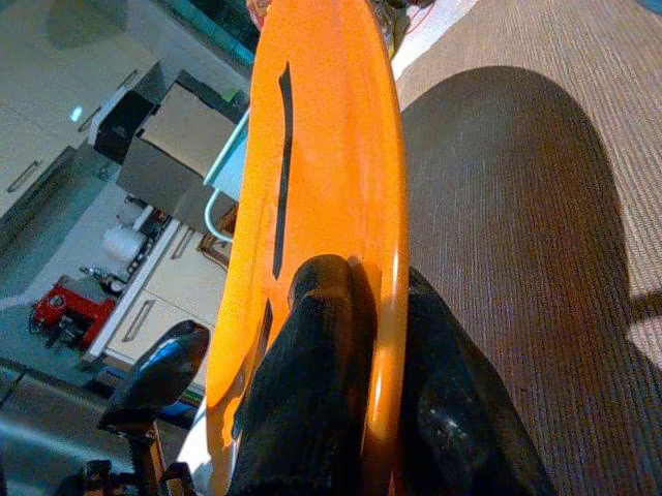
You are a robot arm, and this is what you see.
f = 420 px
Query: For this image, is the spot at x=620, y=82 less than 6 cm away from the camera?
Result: No.
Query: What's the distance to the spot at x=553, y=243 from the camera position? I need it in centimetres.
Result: The spot at x=553, y=243 sits about 13.1 cm away.
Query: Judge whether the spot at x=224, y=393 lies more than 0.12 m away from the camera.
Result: Yes.
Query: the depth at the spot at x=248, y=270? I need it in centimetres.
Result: Roughly 24.3 cm from the viewpoint.
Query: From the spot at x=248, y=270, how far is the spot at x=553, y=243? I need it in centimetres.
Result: That's roughly 16.3 cm.
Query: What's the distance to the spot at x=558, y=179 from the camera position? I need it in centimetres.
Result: It's 14.2 cm away.
